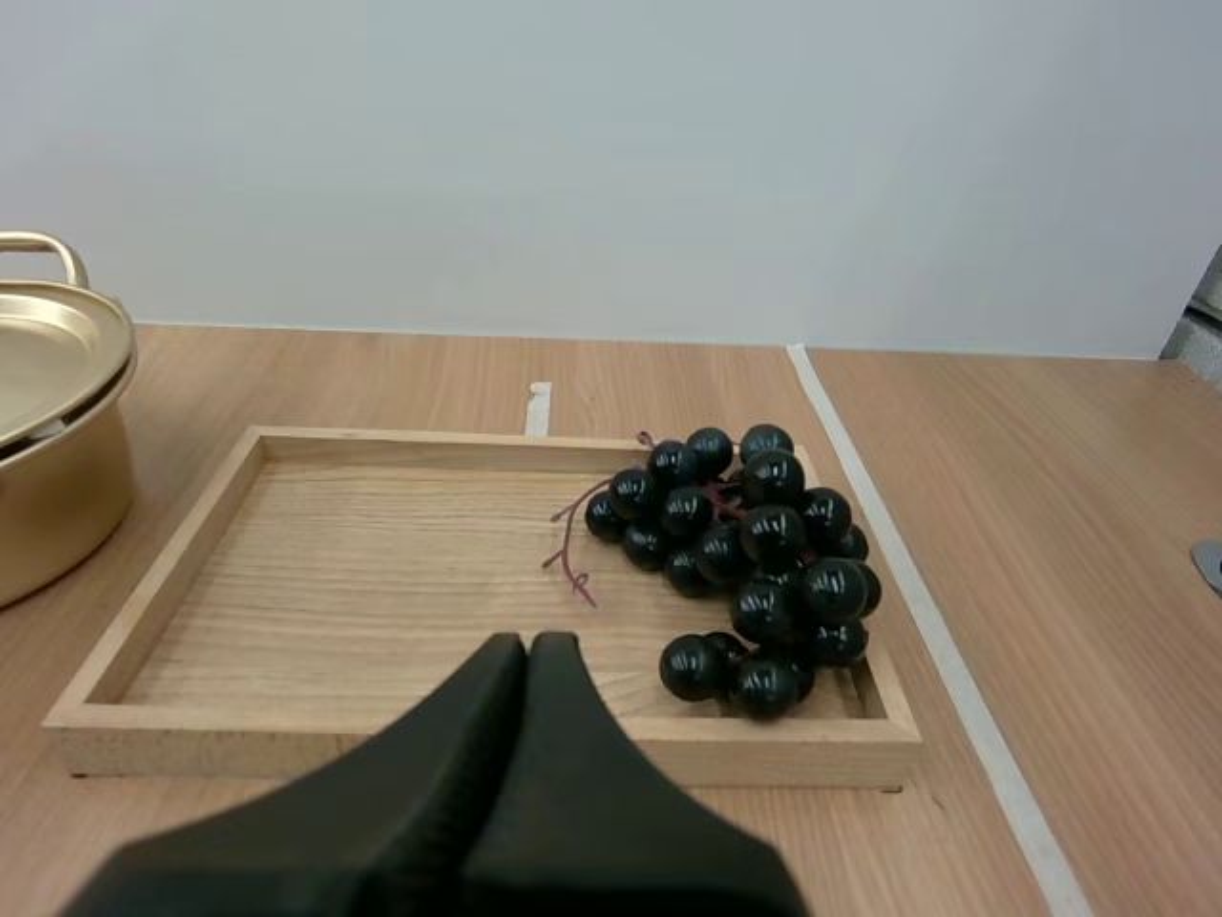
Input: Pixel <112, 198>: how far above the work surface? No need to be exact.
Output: 0.08 metres
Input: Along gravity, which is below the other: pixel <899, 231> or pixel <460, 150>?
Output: pixel <899, 231>
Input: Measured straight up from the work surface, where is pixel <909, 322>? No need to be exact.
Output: 0.02 metres
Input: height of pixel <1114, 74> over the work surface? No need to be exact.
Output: 0.17 metres
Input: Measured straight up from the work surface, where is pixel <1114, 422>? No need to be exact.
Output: 0.00 metres
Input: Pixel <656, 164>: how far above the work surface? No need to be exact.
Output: 0.11 metres
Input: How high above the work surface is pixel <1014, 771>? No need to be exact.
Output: 0.00 metres
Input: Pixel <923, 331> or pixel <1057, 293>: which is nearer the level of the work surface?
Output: pixel <923, 331>
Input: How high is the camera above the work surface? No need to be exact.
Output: 0.22 metres
